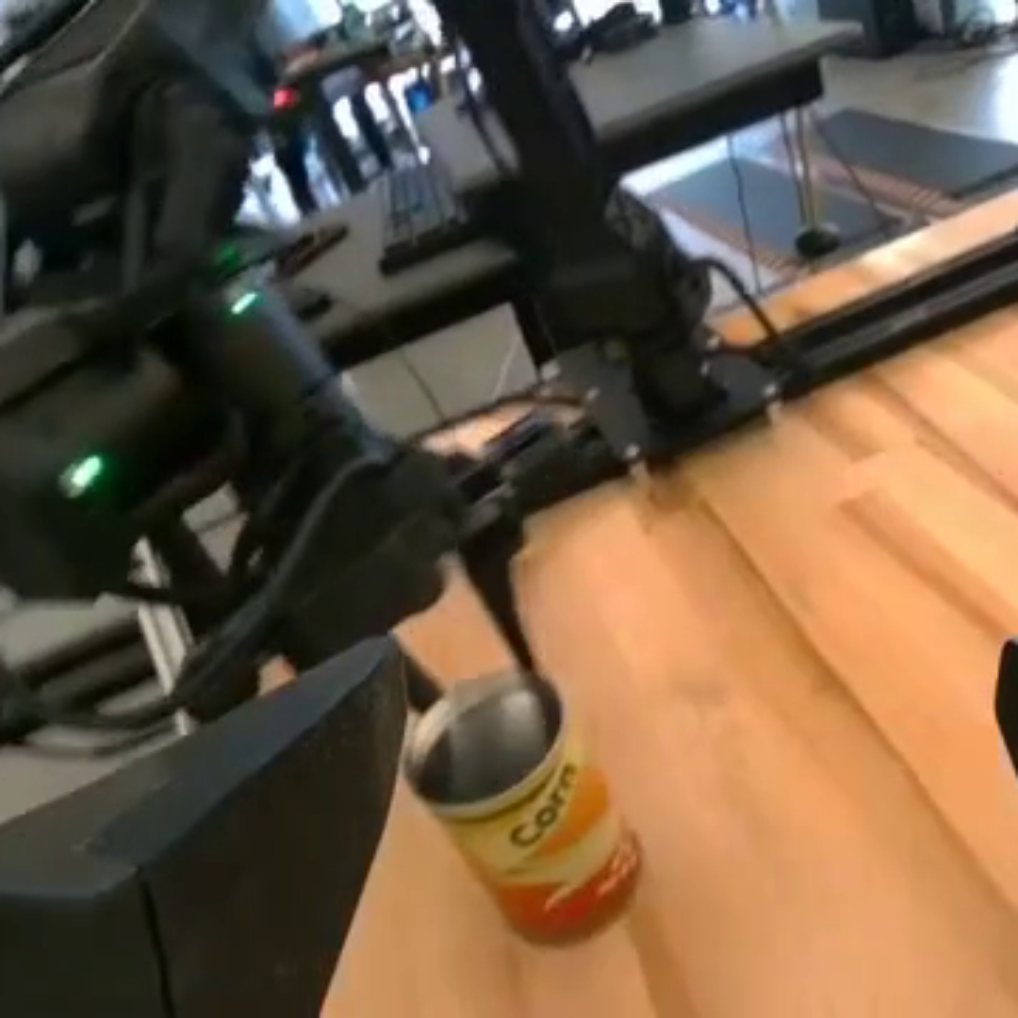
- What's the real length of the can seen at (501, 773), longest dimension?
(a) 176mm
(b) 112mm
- (b) 112mm
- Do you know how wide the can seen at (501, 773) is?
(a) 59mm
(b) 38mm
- (a) 59mm
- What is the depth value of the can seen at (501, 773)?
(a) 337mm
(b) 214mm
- (a) 337mm
